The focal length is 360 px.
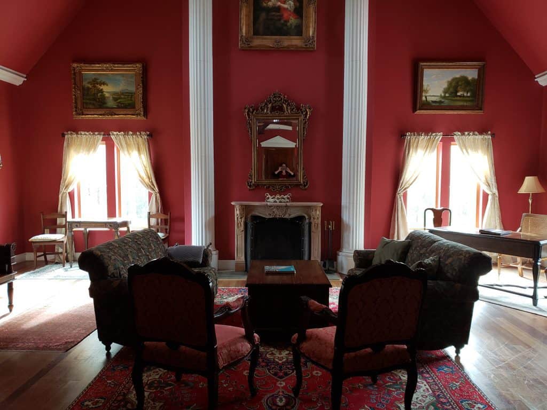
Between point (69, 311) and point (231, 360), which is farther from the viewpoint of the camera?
point (69, 311)

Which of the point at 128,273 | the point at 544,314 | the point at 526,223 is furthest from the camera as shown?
the point at 526,223

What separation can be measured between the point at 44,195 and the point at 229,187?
12.5ft

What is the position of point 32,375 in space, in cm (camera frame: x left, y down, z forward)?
(201, 142, 301)

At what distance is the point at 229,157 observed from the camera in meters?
6.56

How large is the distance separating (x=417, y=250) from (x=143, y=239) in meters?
3.12

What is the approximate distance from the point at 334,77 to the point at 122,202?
475 cm

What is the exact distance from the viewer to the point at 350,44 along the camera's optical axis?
629cm

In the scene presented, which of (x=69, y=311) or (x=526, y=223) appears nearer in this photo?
(x=69, y=311)

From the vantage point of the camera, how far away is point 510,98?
22.2 feet

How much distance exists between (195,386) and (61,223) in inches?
217

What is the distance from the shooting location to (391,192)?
22.8ft

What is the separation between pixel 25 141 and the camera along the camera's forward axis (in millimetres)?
7074

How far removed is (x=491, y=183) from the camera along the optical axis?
6801 millimetres

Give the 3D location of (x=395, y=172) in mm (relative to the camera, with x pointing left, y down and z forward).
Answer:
(-2328, -627, 6906)

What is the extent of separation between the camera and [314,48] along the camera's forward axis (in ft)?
20.9

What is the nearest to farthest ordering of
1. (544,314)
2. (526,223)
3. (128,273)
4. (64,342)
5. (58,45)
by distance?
(128,273) → (64,342) → (544,314) → (526,223) → (58,45)

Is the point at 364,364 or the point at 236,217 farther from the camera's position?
the point at 236,217

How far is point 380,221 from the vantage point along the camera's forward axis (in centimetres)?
700

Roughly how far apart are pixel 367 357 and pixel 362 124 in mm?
4735

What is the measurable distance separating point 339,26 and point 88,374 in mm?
6298

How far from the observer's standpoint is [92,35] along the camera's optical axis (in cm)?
690

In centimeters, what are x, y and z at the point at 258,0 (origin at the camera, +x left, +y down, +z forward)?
(27, -357, 632)
